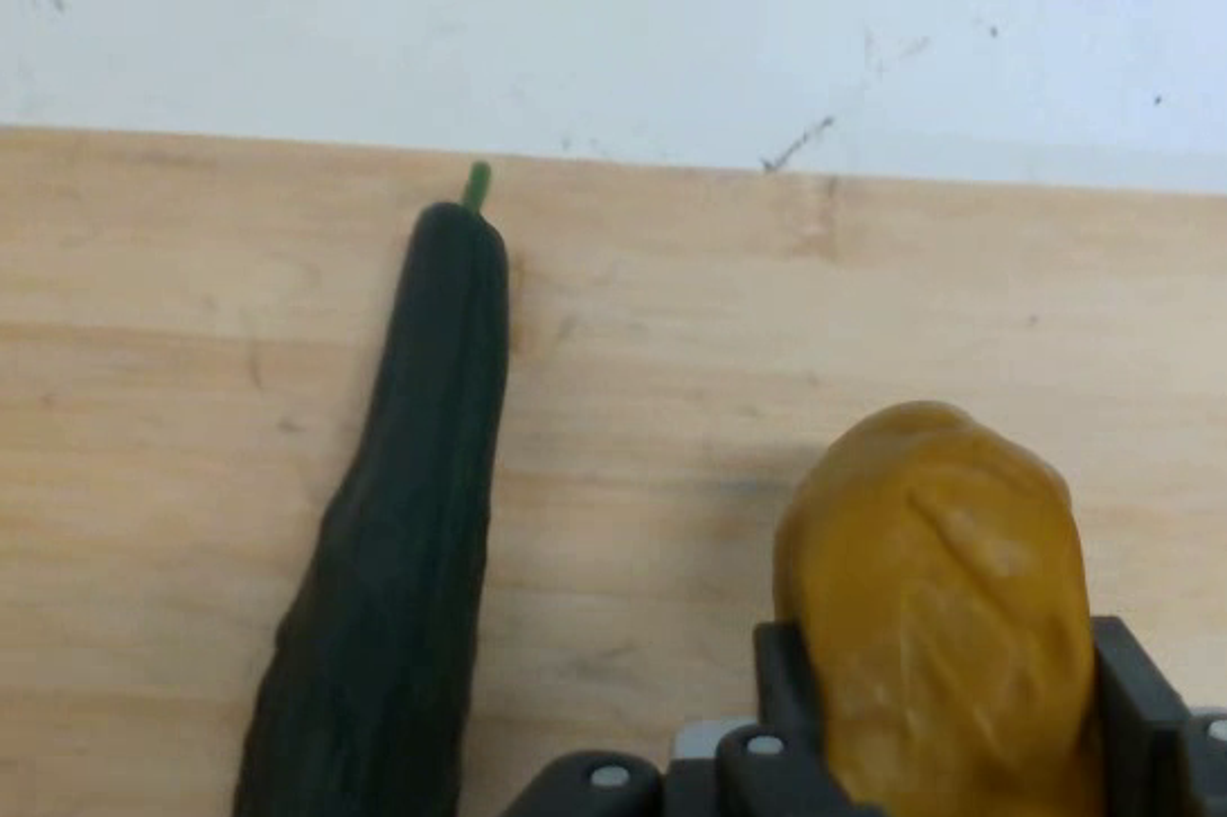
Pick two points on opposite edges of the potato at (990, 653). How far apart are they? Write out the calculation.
Real span ≈ 3.7 cm
Edge pixels: (815, 671), (1090, 643)
Span in pixels = sqrt((1090 - 815)^2 + (671 - 643)^2) = 276 px
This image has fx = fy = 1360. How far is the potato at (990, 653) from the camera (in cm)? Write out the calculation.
Depth = focal length * real span / span in pixels = 1360 * 3.7 / 276 = 18.2 cm
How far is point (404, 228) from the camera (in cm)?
28.3
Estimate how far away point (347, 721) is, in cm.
22.1
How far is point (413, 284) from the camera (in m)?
0.26
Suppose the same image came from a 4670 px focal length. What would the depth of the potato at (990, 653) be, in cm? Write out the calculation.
Depth = focal length * real span / span in pixels = 4670 * 3.7 / 276 = 62.6 cm
